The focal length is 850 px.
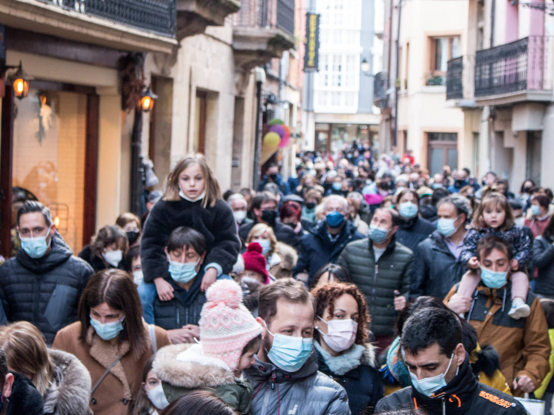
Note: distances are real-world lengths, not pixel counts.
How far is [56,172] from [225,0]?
15.7ft

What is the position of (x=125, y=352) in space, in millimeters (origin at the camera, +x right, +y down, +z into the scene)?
(-902, 860, 5037)

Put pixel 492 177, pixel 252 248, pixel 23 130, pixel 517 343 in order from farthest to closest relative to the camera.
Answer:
pixel 492 177 → pixel 23 130 → pixel 252 248 → pixel 517 343

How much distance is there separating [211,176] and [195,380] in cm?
271

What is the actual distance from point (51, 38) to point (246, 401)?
9166mm

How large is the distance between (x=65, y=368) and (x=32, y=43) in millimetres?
7806

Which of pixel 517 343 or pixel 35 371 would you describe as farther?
pixel 517 343

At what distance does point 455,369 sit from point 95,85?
1101 cm

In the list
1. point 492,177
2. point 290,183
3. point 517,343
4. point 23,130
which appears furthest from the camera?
point 290,183

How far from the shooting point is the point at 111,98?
47.0 feet

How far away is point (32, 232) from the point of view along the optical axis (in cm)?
607

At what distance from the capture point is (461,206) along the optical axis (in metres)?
8.54

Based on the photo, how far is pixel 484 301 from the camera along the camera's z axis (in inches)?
242

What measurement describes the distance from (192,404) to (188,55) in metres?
15.4

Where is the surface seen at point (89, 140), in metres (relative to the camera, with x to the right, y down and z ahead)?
(-3.16, -1.12, 14.27)

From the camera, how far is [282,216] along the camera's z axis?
10891 mm

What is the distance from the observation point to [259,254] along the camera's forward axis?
722 cm

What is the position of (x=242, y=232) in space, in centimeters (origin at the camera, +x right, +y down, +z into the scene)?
(-42, 30, 1015)

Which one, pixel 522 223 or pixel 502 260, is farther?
pixel 522 223

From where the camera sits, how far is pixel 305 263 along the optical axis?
8830mm

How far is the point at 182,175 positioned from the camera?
6324 mm

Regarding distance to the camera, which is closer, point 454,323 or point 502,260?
point 454,323

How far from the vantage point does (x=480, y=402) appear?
3.86 m
